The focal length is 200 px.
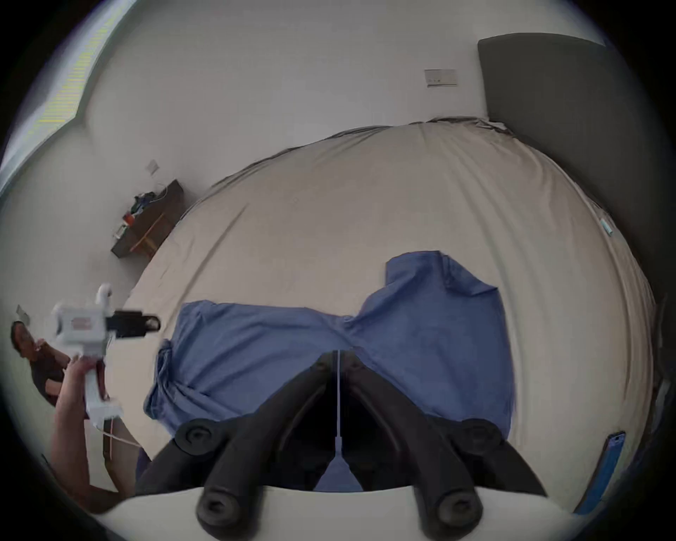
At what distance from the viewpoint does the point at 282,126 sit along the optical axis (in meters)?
0.94

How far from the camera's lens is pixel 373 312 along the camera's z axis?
265 millimetres

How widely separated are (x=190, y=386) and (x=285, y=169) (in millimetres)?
881

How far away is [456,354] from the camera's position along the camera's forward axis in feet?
0.65

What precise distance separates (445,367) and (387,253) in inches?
8.09

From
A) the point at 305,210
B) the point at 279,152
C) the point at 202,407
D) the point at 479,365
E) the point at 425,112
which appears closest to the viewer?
the point at 479,365

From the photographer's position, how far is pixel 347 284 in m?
0.32

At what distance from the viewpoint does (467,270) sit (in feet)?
0.88

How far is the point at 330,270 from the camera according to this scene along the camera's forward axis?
35.1cm

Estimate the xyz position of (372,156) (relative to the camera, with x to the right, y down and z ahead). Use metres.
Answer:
(0.123, -0.404, 0.628)

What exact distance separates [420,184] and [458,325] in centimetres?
36.1

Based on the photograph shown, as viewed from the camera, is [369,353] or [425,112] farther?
[425,112]

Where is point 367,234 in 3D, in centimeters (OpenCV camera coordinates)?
(5.7, -7.2, 38.1)

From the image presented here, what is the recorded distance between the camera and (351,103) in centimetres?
82.0

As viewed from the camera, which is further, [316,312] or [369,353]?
[316,312]

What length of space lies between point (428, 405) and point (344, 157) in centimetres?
77.9

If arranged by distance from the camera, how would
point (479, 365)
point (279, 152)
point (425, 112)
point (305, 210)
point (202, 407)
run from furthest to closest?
1. point (279, 152)
2. point (425, 112)
3. point (305, 210)
4. point (202, 407)
5. point (479, 365)

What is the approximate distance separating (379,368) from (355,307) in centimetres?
9.8

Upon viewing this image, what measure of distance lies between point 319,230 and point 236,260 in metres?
0.23

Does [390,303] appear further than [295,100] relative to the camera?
No

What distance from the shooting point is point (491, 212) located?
1.039ft

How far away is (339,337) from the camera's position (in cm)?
26.5

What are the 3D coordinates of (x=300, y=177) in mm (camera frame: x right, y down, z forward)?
(-137, -348, 684)
